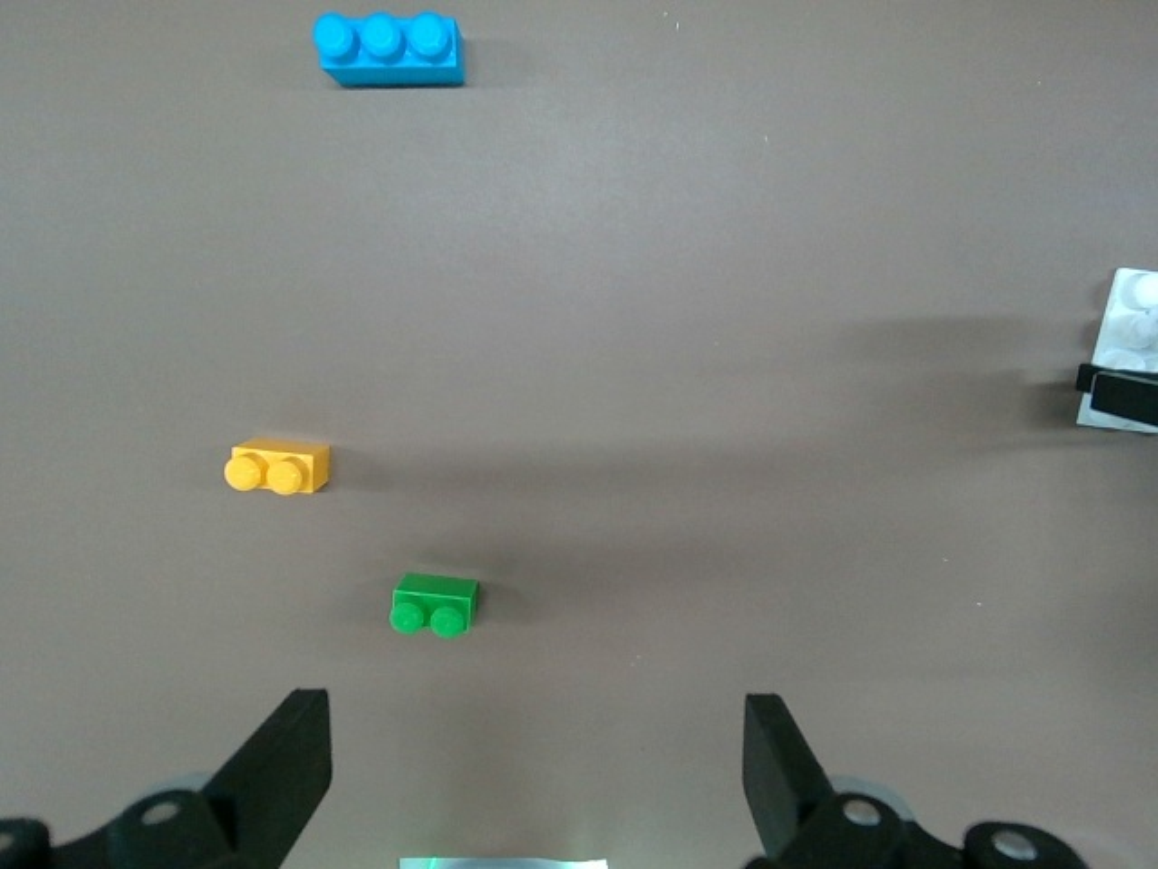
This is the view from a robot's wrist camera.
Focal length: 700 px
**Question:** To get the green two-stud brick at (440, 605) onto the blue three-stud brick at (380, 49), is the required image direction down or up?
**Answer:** Up.

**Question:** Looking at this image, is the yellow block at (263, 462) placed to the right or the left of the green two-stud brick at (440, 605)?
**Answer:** Left.

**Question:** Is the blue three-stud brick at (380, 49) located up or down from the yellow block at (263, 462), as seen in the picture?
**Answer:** Up.

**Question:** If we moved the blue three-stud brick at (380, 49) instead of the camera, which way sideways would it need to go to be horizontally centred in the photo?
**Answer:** Right.

